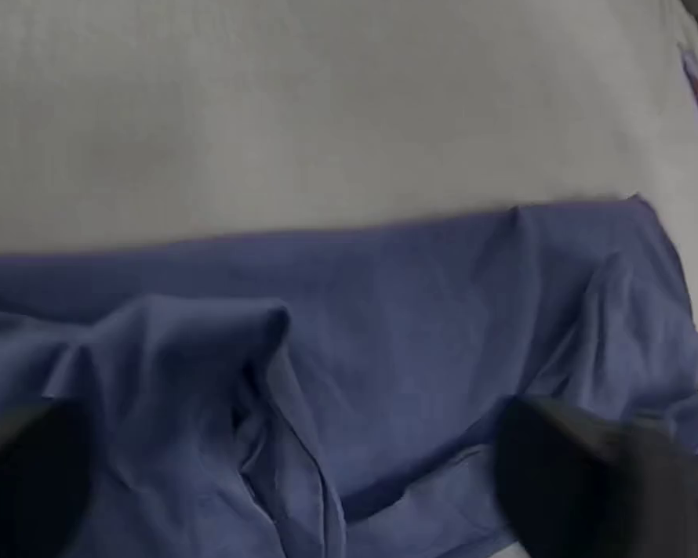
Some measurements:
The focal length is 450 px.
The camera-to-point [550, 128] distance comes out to 28.2 centimetres.
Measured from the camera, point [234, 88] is 18.1 centimetres away.
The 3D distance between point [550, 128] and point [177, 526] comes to 31.1 centimetres.
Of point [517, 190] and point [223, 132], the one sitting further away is point [517, 190].
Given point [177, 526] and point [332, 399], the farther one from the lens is point [332, 399].
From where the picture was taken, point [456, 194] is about 22.5 centimetres away.
